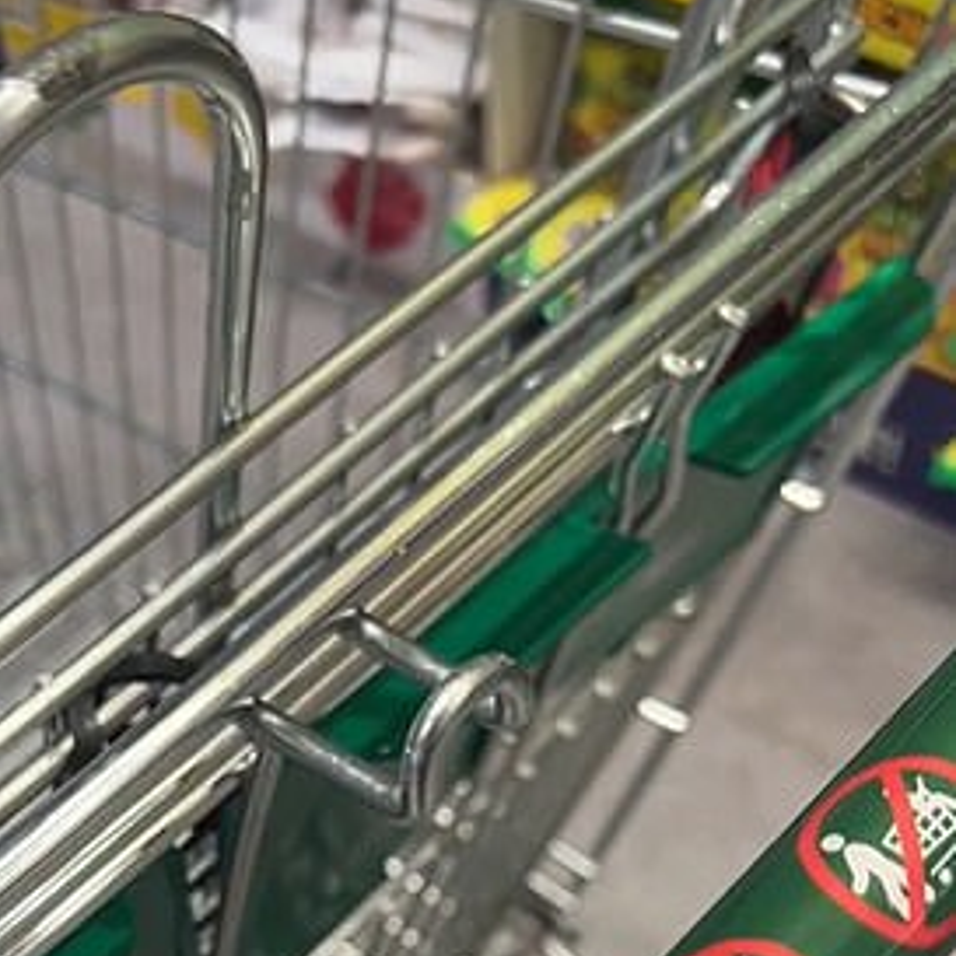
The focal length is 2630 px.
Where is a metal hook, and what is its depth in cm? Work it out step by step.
Pixel: (428, 730)
Edge pixels: (278, 751), (530, 688)
Span in pixels = sqrt((530 - 278)^2 + (751 - 688)^2) = 260 px
Actual span: about 5.0 cm
Distance = focal length * actual span / span in pixels = 2630 * 5.0 / 260 = 50.6 cm
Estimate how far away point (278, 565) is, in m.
0.557
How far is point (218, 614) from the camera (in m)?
0.565
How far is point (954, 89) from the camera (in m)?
0.596
